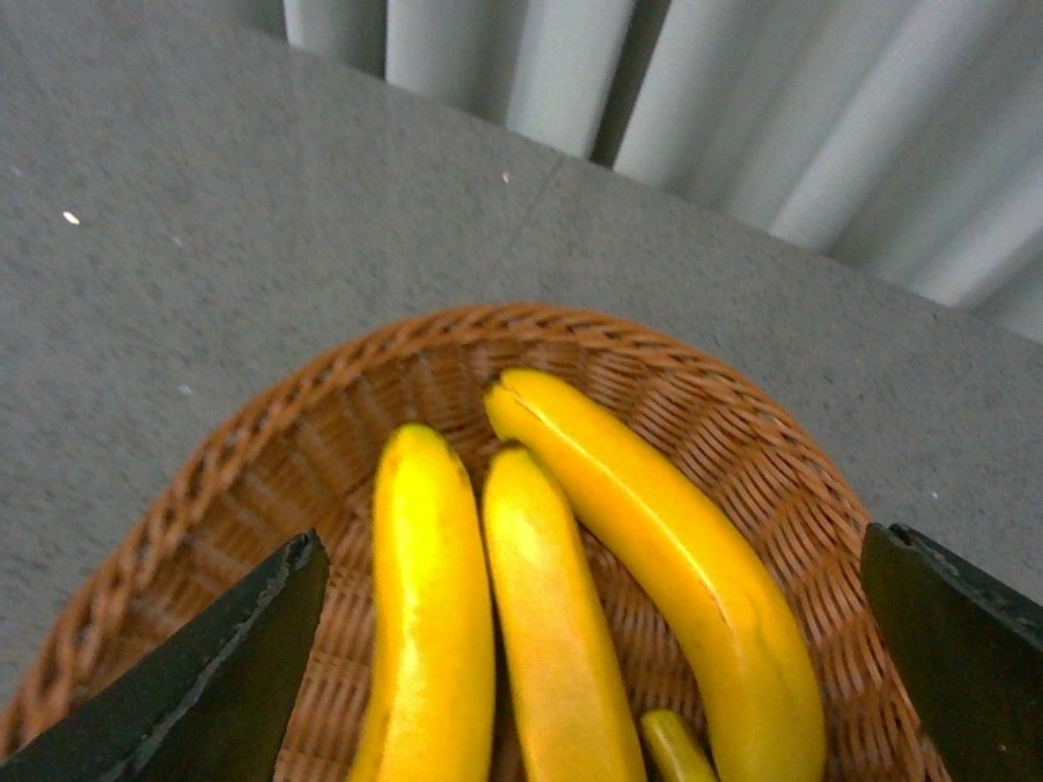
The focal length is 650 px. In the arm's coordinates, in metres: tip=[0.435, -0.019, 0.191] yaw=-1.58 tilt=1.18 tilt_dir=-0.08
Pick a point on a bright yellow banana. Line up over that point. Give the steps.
Bright yellow banana: at (429, 717)
Spot straight below the gripper: (468, 714)
Error right in the picture ~ -0.011 m
Error up in the picture ~ -0.002 m
Picture right, in the arm's axes = (cos(yaw), sin(yaw)) = (cos(-1.58), sin(-1.58)) = (-0.009, -1.000)
Picture up, in the arm's axes = (-sin(yaw), cos(yaw)) = (1.000, -0.009)
Move = error right * picture right + error up * picture up = -0.011 * (-0.009, -1.000) + (-0.002) * (1.000, -0.009) = (-0.002, 0.011) m
Goal = tip + move = (0.435, -0.019) + (-0.002, 0.011) = (0.433, -0.008) m
Length of the move = sqrt((-0.002)**2 + 0.011**2) = 0.011 m
Lined up before moving (within 0.02 m)? 0.011 < 0.02, so yes
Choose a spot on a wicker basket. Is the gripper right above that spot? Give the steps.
Wicker basket: at (284, 471)
Spot straight below the gripper: (468, 714)
Error right in the picture ~ -0.071 m
Error up in the picture ~ 0.074 m
Picture right, in the arm's axes = (cos(yaw), sin(yaw)) = (cos(-1.58), sin(-1.58)) = (-0.009, -1.000)
Picture up, in the arm's axes = (-sin(yaw), cos(yaw)) = (1.000, -0.009)
Move = error right * picture right + error up * picture up = -0.071 * (-0.009, -1.000) + 0.074 * (1.000, -0.009) = (0.075, 0.070) m
Goal = tip + move = (0.435, -0.019) + (0.075, 0.070) = (0.510, 0.051) m
Length of the move = sqrt(0.075**2 + 0.070**2) = 0.103 m
Lined up (within 0.02 m)? 0.103 >= 0.02, so no
